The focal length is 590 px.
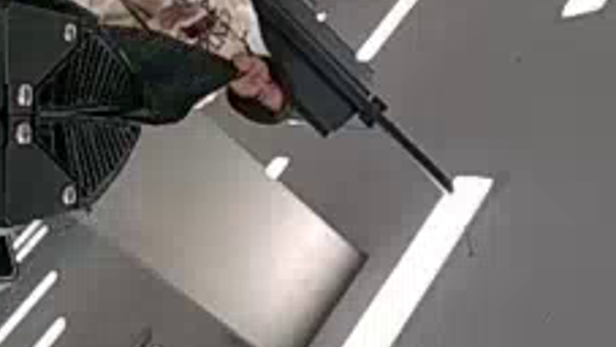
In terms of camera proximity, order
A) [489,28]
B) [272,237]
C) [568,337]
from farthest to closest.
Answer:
[489,28] > [272,237] > [568,337]

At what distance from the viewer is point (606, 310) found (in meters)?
1.959

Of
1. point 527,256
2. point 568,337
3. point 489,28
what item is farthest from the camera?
point 489,28

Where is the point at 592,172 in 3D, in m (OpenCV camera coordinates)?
(1.173, -0.007, 2.383)

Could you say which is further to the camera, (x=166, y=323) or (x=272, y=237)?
(x=166, y=323)

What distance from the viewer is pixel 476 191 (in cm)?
273.3

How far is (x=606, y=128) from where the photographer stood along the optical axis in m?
2.488

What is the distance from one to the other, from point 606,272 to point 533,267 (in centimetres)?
30.0

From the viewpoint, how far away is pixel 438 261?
265.5 centimetres

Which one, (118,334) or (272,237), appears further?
(118,334)

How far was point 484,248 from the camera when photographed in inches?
100.96

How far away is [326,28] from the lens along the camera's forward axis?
2.191 meters

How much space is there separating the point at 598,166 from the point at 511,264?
54.4 centimetres

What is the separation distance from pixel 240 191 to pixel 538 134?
1.448 m

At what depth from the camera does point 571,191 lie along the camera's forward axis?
2408 millimetres

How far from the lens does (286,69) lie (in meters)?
2.155

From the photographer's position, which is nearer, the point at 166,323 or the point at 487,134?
the point at 487,134

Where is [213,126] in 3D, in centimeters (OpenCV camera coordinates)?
(-42.0, -21.6, 262.3)

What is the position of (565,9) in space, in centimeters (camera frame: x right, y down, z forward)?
(149.9, -95.4, 327.9)

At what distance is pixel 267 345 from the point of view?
9.066ft

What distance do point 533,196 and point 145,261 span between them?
66.35 inches

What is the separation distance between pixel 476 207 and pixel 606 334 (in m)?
0.878

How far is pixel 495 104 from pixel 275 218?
1388 millimetres
